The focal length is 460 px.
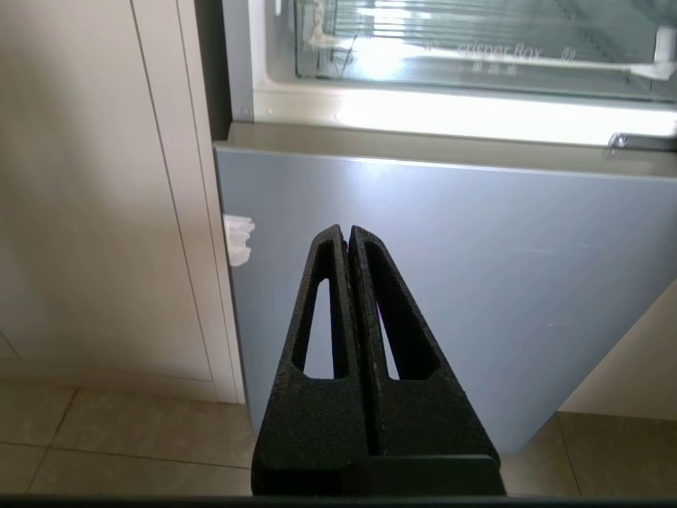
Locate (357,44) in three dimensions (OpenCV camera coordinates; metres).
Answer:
(0.022, -0.251, 0.550)

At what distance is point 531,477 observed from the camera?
1.037 m

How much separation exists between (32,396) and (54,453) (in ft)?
0.567

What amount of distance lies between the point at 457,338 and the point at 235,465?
1.956 feet

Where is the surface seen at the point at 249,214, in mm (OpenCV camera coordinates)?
(-117, -52, 589)

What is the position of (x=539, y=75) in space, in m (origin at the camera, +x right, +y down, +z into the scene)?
(0.231, -0.206, 0.542)

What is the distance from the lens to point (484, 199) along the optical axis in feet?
1.839

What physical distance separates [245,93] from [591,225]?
0.457 m

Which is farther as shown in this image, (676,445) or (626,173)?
(676,445)

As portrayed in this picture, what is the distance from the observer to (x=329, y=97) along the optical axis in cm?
54.4

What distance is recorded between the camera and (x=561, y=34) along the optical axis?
1.733 ft

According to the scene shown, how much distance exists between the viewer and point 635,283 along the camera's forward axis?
2.184 feet

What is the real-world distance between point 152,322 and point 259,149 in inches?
21.12

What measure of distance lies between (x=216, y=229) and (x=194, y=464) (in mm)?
602

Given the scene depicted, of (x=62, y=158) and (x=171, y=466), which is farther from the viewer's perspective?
(x=171, y=466)

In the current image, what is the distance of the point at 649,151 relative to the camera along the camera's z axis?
577mm

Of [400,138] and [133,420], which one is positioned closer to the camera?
[400,138]

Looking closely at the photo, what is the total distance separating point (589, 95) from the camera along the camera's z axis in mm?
553

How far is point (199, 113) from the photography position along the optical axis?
22.87 inches

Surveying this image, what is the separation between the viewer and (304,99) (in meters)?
0.546

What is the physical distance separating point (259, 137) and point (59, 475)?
91.1cm
